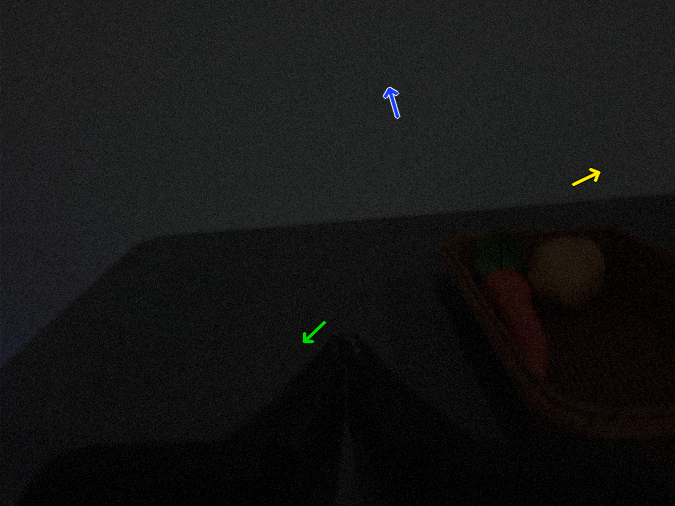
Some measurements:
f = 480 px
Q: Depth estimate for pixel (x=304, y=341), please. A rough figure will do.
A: about 45 cm
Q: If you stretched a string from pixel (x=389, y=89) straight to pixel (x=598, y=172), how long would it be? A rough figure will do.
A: about 37 cm
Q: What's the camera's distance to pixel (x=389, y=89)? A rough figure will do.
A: about 71 cm
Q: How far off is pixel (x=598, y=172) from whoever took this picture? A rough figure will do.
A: about 78 cm
